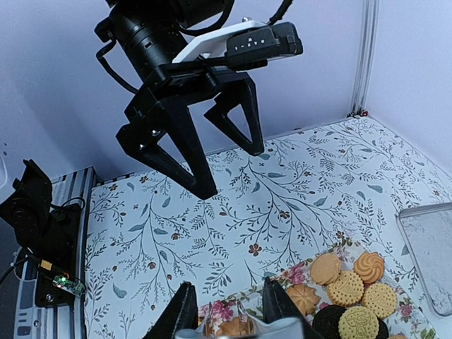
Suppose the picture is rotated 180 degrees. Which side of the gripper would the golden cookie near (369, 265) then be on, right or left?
left
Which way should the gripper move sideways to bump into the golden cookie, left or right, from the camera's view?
right
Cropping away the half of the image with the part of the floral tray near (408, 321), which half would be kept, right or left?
left
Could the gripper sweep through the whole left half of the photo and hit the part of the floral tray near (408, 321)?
no
